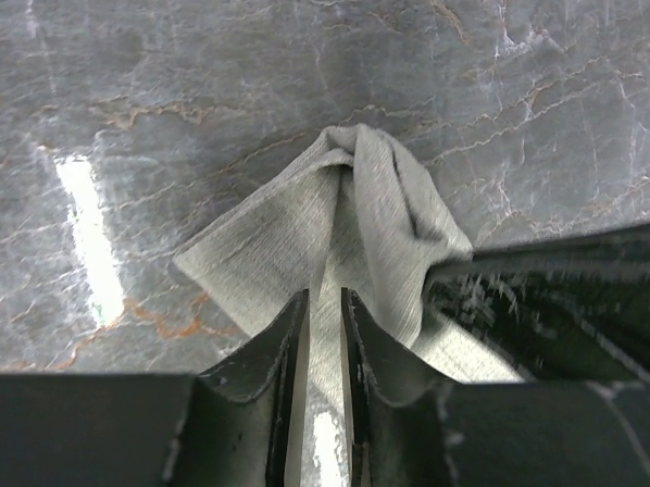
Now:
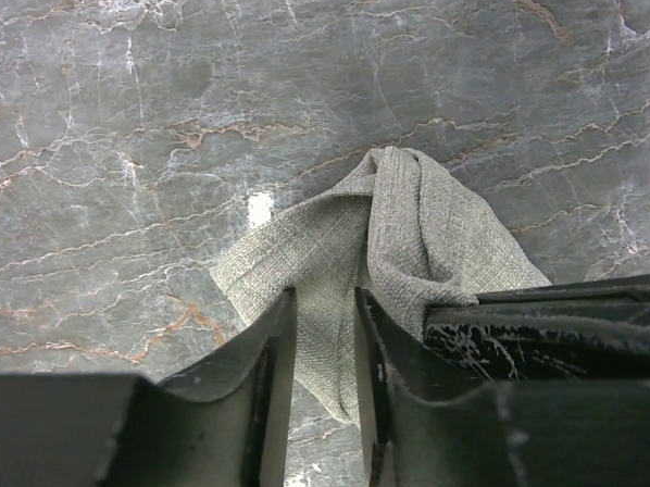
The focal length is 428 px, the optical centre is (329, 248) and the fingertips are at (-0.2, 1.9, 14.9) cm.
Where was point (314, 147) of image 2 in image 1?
[259, 130]
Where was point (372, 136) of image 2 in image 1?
[314, 120]
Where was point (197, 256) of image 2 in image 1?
[133, 247]
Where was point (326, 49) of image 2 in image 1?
[270, 31]
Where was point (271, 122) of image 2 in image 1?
[213, 103]
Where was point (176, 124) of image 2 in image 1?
[101, 102]
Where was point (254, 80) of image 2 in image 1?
[194, 58]
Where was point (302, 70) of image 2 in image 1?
[246, 50]
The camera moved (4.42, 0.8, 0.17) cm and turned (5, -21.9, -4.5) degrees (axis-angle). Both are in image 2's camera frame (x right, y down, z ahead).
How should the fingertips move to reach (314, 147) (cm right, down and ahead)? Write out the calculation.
Same point in image 1: (259, 130)
Lens distortion: small
With the camera's turn undone = (259, 130) rotated by (-5, 21.9, 4.5) degrees = (433, 170)
Shift in x = 433 - 314 = 119 px
Pixels from centre = 433 - 329 = 104 px
Depth = (focal length · move right - pixels from centre · move ahead) / shift = (428 · 4.42 - 104 · 0.17) / 119 = (1891.76 - 17.68) / 119 = 1874.08 / 119 = 15.7 cm
Right of the camera = (x - centre x) · depth / focal length = (314 - 329) · 15.7 / 428 = -0.6 cm
Down from the camera = (y - centre y) · depth / focal length = (147 - 248) · 15.7 / 428 = -3.7 cm
Offset = (right, down, depth) - fingertips = (-0.6, -3.7, 15.7) - (-0.2, 1.9, 14.9) = (-0.4, -5.6, 0.8) cm
Would the fingertips close on that exact spot? no
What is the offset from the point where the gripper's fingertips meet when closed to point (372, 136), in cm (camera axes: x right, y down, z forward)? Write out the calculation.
Same point in image 1: (314, 120)
Lens distortion: small
With the camera's turn undone = (314, 120) rotated by (-5, 21.9, 4.5) degrees = (492, 159)
Shift in x = 492 - 372 = 120 px
Pixels from centre = 492 - 329 = 163 px
Depth = (focal length · move right - pixels from centre · move ahead) / shift = (428 · 4.42 - 163 · 0.17) / 120 = (1891.76 - 27.71) / 120 = 1864.05 / 120 = 15.5 cm
Right of the camera = (x - centre x) · depth / focal length = (372 - 329) · 15.5 / 428 = 1.6 cm
Down from the camera = (y - centre y) · depth / focal length = (136 - 248) · 15.5 / 428 = -4.1 cm
Offset = (right, down, depth) - fingertips = (1.6, -4.1, 15.5) - (-0.2, 1.9, 14.9) = (1.8, -6.0, 0.6) cm
Would the fingertips close on that exact spot? no
